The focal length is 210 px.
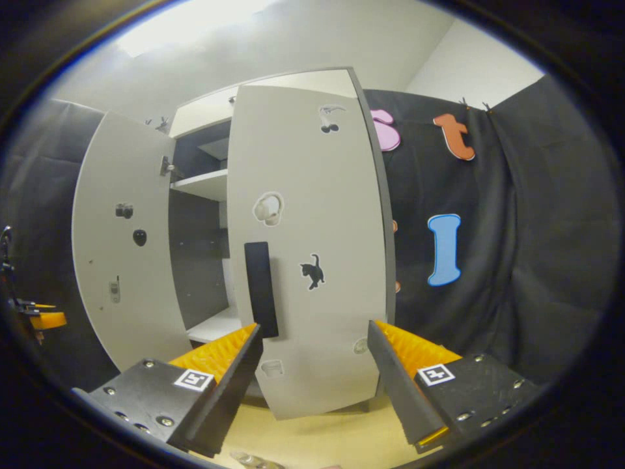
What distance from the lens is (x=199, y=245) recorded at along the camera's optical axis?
1.837ft

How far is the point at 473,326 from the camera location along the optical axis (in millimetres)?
691

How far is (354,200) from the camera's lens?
34.6 centimetres

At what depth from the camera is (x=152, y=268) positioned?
1.142 feet

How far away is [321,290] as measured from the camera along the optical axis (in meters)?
0.33

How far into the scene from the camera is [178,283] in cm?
43.7

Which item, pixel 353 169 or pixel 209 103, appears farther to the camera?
pixel 209 103

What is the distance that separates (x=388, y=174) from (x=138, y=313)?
0.87m

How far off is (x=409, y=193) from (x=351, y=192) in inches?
18.62

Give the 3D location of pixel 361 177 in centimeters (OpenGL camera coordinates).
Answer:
(8.7, 11.5, -35.1)

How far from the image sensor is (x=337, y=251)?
1.103 feet

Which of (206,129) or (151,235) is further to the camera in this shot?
(206,129)

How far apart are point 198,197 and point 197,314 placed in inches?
15.68

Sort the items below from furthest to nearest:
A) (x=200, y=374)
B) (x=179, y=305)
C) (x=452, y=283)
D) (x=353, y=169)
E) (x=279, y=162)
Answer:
(x=452, y=283), (x=179, y=305), (x=353, y=169), (x=279, y=162), (x=200, y=374)

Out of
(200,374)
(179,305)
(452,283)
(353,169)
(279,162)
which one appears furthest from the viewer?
(452,283)

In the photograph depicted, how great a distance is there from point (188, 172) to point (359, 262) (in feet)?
1.76

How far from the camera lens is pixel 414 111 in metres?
0.70

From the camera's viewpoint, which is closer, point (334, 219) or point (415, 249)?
point (334, 219)

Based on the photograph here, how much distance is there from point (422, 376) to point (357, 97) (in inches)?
21.07

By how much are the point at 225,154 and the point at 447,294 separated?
41.68 inches

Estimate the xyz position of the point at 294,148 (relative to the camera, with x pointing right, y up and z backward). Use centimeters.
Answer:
(-2.9, 16.0, -31.7)

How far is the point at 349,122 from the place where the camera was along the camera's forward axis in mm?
351

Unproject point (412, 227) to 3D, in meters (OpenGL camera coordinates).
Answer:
(0.369, 0.030, -0.708)
